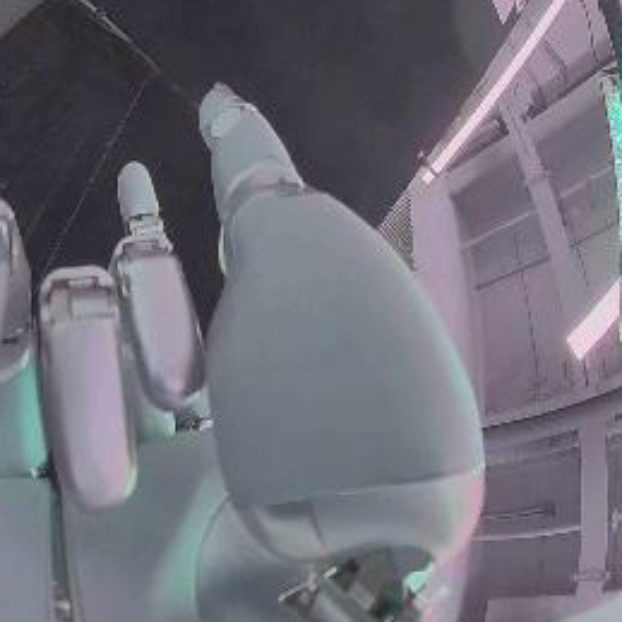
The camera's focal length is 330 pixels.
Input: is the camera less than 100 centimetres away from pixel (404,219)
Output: No.
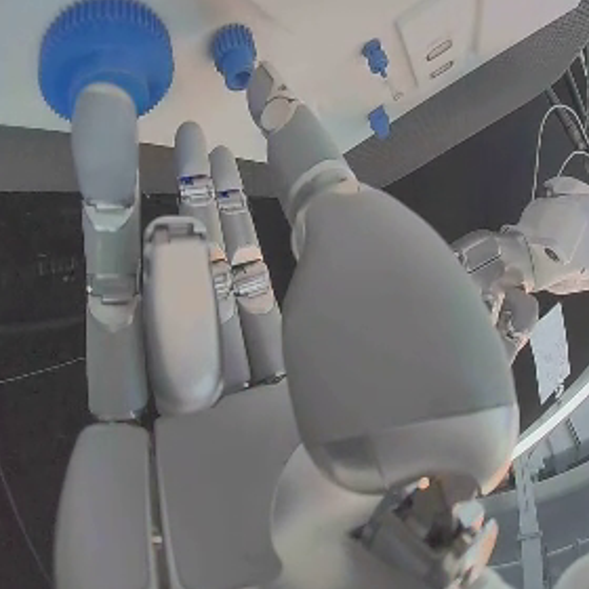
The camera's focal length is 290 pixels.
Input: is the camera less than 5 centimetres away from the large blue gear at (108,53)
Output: No.
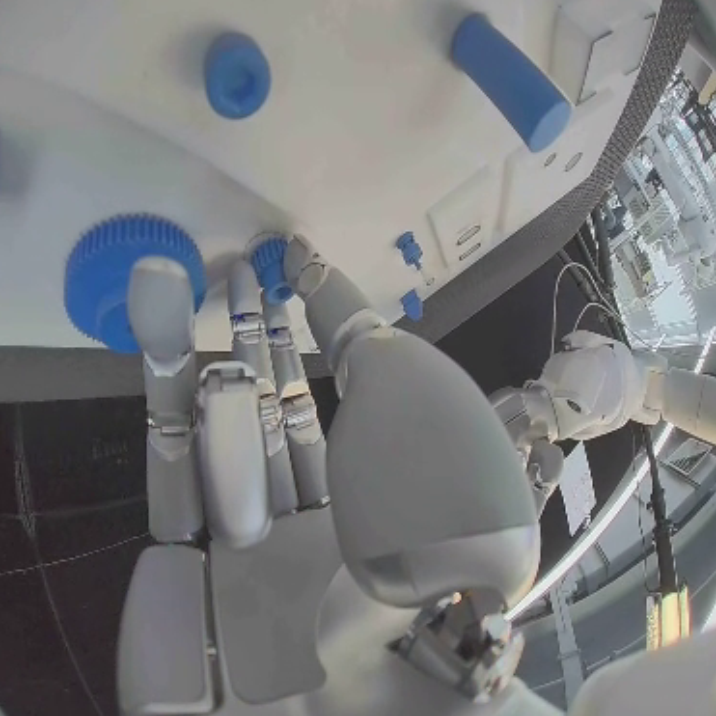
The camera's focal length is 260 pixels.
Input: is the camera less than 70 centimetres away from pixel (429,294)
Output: Yes.
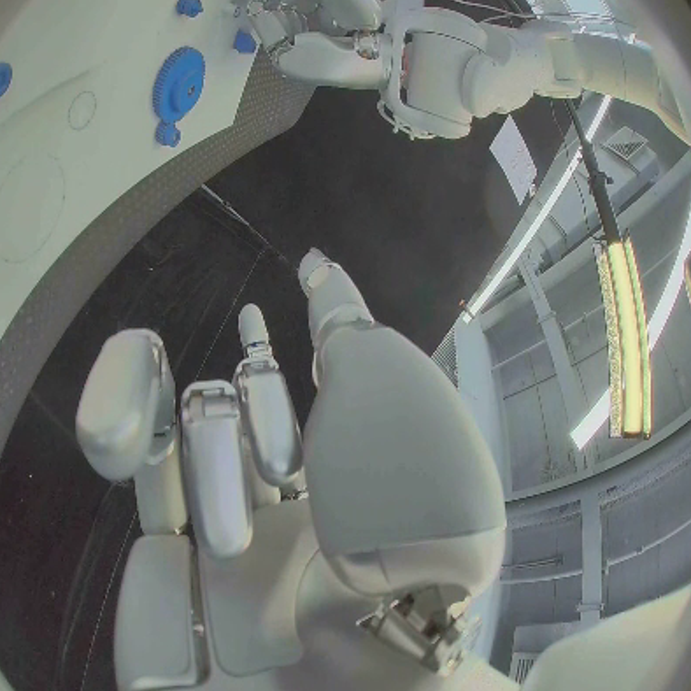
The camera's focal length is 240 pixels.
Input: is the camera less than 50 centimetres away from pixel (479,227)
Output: No.
